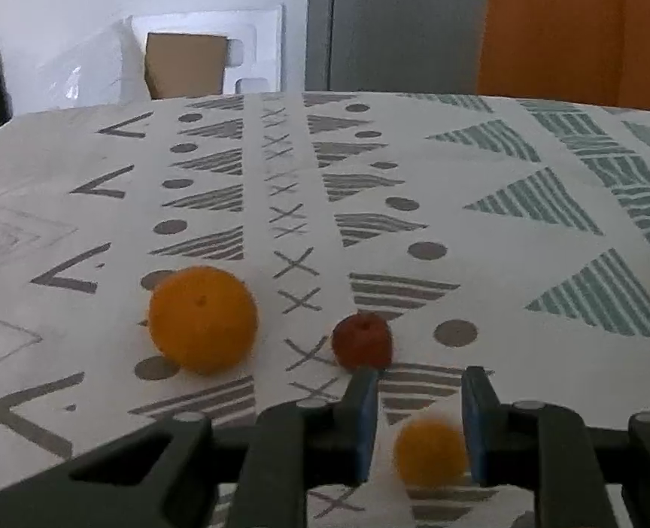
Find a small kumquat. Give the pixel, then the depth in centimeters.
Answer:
(431,453), 16.5 centimeters

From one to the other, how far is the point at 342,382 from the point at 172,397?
6.6cm

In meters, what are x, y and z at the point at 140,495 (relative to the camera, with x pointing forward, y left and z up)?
(0.071, 0.027, -0.032)

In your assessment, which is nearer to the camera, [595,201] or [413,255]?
[413,255]

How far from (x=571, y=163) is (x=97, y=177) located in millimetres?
310

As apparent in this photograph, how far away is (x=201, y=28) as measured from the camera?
1.475m

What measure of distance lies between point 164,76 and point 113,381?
4.894ft

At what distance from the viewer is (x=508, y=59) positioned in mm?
585

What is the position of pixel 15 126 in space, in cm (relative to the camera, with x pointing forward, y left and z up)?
(40.6, 26.3, 10.9)

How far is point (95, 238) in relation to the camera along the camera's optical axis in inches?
11.04

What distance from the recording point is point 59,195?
316 mm

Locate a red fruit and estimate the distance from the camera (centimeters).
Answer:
[362, 340], 20.9 centimeters

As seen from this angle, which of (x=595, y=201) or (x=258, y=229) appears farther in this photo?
(x=595, y=201)

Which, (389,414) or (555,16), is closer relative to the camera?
(389,414)

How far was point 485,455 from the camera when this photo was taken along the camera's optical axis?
3.74 inches

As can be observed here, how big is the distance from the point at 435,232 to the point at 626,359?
0.377ft

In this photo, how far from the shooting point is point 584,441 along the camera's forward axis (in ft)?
0.270

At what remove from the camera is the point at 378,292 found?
0.248 meters

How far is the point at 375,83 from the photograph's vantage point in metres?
1.625
